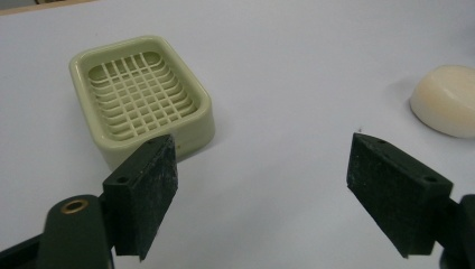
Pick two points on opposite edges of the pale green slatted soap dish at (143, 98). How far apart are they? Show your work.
True span ≈ 8.4 cm
Edges: (86, 119), (198, 82)
Span in pixels = √((198 - 86)² + (119 - 82)²) = 118 px
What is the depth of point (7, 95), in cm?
21.9
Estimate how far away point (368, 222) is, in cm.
16.2
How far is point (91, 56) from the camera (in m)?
0.212
